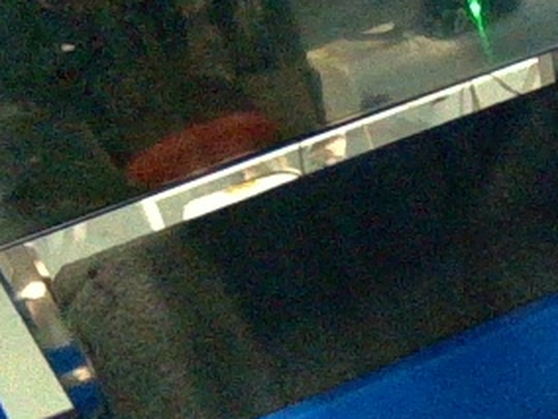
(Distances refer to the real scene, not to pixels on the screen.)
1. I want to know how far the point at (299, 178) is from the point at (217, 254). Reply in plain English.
Straight line: 5.6cm.
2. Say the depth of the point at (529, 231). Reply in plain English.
I'd say 42.2cm.
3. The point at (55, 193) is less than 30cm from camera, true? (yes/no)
yes
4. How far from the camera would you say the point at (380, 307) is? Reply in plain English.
About 41.3cm.
